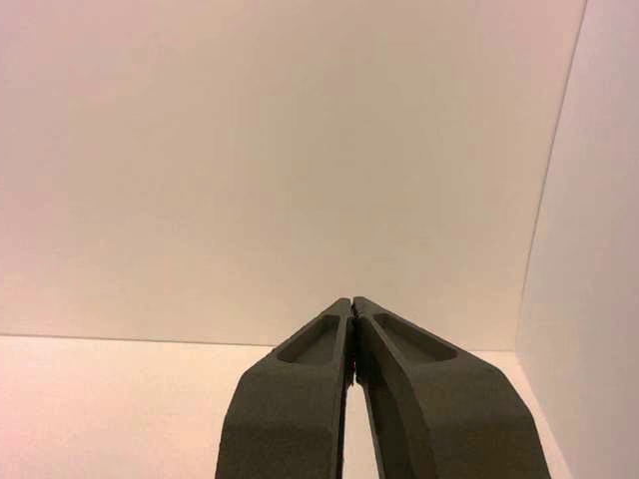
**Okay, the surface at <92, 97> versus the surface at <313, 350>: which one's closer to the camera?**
surface at <313, 350>

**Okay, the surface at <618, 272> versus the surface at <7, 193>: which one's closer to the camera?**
surface at <618, 272>

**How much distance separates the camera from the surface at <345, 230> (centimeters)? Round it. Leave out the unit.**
59

